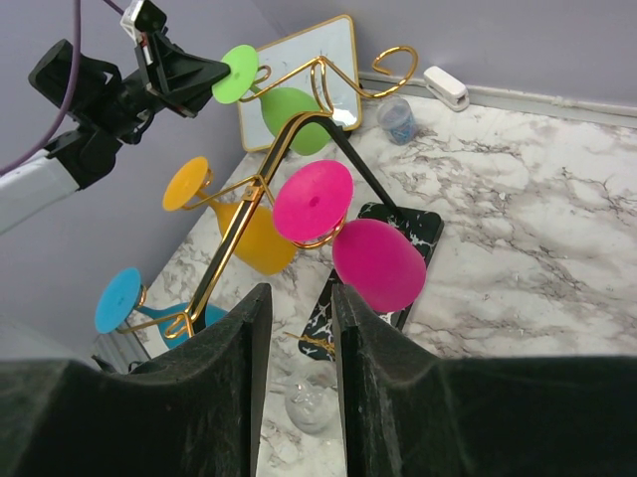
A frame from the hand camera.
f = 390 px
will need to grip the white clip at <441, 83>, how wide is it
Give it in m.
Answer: I'd say 0.04 meters.
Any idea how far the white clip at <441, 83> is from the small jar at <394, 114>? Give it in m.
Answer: It's about 0.09 meters.
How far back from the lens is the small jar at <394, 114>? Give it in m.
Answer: Roughly 0.66 meters from the viewpoint.
